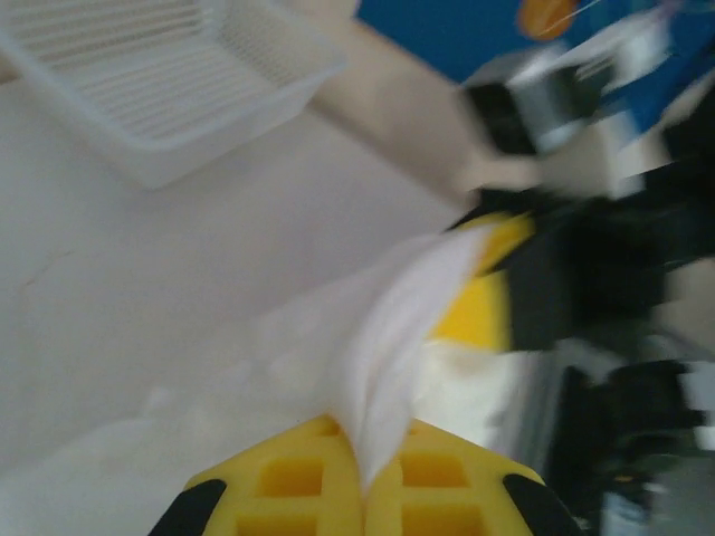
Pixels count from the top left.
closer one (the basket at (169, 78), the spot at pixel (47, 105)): spot at pixel (47, 105)
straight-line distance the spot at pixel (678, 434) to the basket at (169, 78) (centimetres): 69.7
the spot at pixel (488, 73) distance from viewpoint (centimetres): 18.6
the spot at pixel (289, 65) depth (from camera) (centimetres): 63.8
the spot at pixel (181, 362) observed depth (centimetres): 39.1
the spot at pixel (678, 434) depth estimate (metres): 0.369
